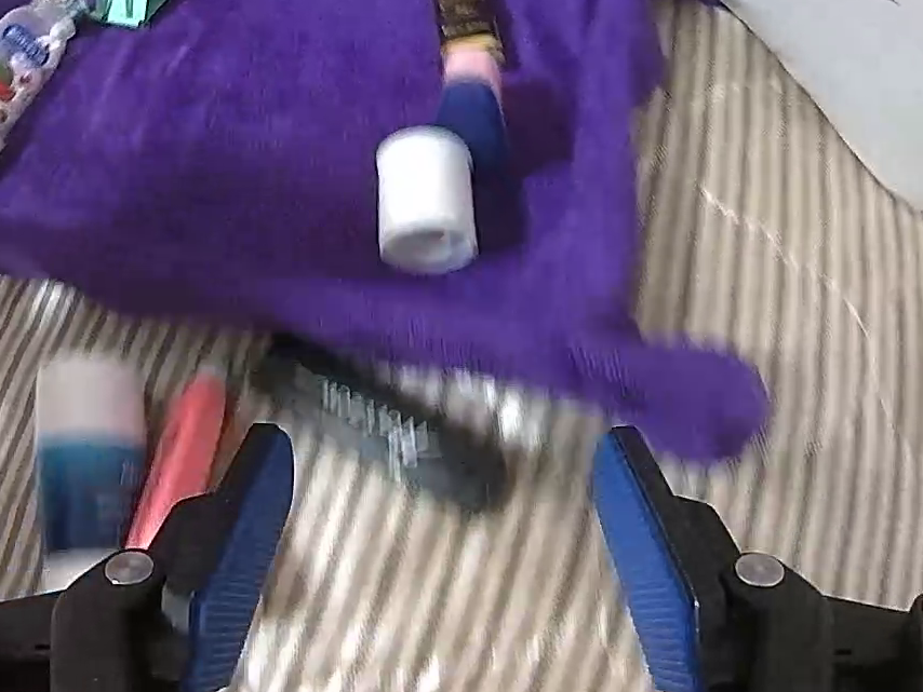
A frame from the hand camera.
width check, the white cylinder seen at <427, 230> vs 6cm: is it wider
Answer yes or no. No.
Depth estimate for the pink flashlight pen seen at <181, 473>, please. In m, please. 0.164m.
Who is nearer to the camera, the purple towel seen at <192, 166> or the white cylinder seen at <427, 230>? The white cylinder.
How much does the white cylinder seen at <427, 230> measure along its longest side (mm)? 44mm.
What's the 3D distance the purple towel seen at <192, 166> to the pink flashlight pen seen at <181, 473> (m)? 0.122m.
